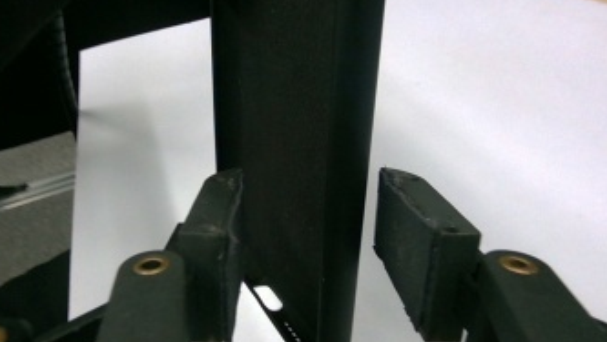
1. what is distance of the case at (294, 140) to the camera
about 9.5 centimetres
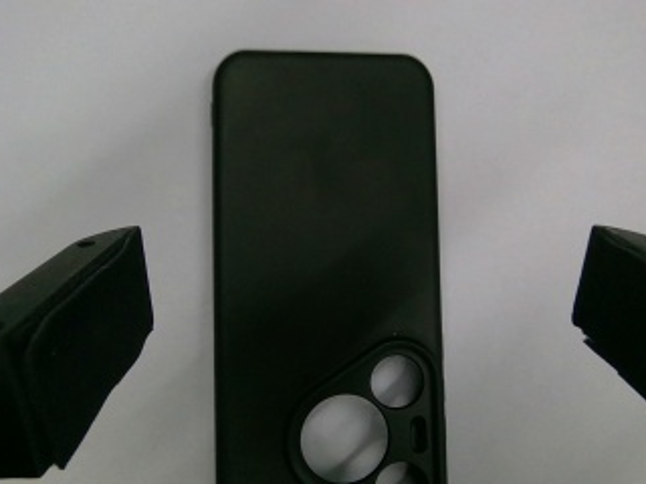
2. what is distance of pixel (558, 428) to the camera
about 16.1 centimetres
